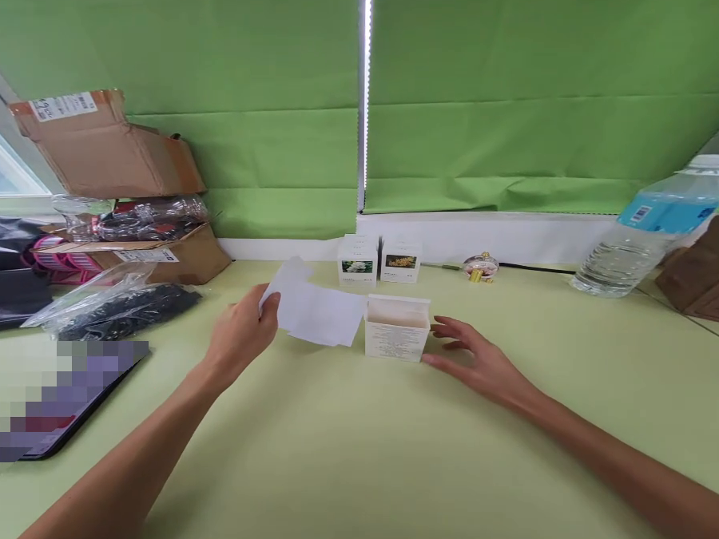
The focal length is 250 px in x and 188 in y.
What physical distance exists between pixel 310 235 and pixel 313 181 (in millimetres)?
159

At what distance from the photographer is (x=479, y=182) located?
582 mm

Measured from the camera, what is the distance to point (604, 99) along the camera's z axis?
44.8 cm

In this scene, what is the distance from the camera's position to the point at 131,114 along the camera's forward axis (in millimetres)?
468

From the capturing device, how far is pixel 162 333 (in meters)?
0.431

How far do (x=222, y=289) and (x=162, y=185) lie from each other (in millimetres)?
295

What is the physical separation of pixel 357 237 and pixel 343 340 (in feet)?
0.984

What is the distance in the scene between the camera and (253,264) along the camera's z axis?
2.128 ft

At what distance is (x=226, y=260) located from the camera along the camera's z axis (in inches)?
24.47

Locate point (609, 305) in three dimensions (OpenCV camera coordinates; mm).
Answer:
(462, 87, 497)

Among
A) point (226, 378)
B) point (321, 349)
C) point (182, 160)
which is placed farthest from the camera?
point (182, 160)

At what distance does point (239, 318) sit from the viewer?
282 mm

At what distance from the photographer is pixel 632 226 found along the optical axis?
1.395ft

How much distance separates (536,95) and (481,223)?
0.307 metres

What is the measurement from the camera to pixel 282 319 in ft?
1.293

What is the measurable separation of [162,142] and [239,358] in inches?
20.68

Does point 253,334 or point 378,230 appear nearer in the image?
point 253,334

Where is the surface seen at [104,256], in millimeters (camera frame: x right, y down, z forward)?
(-562, -37, 520)

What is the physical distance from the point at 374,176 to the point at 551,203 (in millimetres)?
445

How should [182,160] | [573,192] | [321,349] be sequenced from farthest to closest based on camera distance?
[573,192] > [182,160] > [321,349]

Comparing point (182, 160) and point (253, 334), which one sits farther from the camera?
point (182, 160)

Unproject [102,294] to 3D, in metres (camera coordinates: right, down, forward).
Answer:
(-0.444, 0.057, 0.412)

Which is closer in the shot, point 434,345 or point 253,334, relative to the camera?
point 253,334
